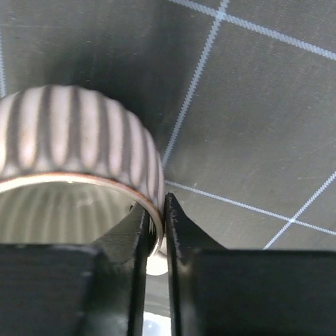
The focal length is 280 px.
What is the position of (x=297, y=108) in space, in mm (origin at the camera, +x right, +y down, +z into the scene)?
(71, -33, 151)

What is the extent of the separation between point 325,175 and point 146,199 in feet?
0.418

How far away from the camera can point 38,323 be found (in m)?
0.029

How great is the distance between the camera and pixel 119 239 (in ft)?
0.284

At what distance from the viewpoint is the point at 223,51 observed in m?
0.138

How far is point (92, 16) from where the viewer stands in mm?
135

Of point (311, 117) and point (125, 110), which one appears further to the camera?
point (311, 117)

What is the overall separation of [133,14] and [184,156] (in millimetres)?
87

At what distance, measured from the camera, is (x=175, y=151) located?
17.9cm

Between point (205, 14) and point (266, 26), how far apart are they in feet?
0.097

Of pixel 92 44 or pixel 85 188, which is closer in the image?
pixel 92 44

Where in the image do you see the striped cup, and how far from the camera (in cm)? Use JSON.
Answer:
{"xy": [57, 133], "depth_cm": 9.9}

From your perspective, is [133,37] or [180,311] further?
[133,37]

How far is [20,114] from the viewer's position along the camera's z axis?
0.102 metres

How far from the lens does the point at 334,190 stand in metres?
0.182

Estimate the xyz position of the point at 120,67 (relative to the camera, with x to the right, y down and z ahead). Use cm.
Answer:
(-2.6, -5.5, 14.9)

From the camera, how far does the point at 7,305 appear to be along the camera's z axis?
0.097 feet
